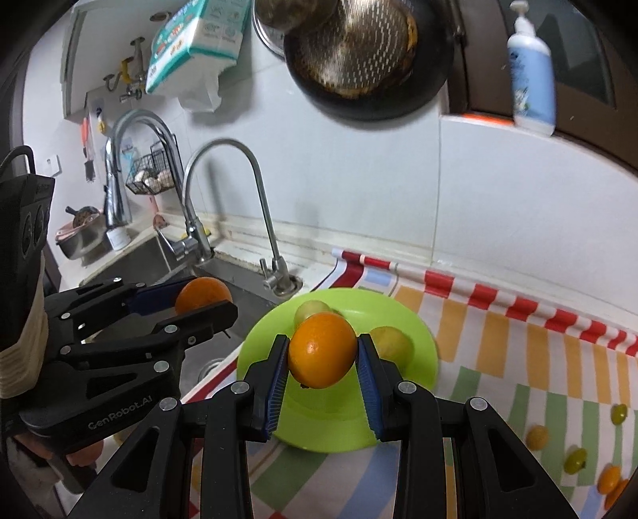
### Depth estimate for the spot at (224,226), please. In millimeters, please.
approximately 588 millimeters

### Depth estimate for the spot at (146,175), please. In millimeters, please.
approximately 537 millimeters

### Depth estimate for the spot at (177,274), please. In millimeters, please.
approximately 526 millimeters

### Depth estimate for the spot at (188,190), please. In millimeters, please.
approximately 222 millimeters

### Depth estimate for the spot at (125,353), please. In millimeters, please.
approximately 81 millimeters

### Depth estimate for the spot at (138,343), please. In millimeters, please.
approximately 88 millimeters

